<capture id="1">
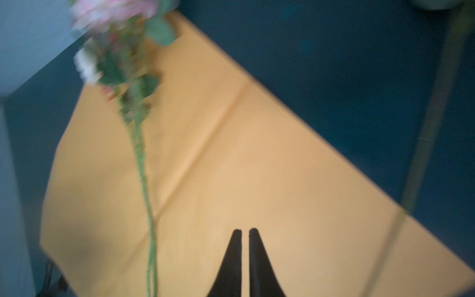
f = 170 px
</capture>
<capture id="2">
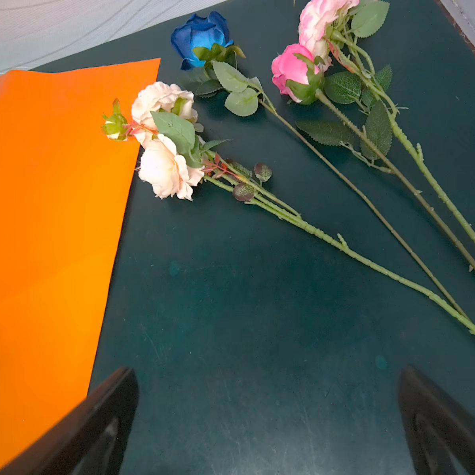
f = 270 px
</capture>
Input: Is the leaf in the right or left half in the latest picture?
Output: right
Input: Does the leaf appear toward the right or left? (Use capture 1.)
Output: left
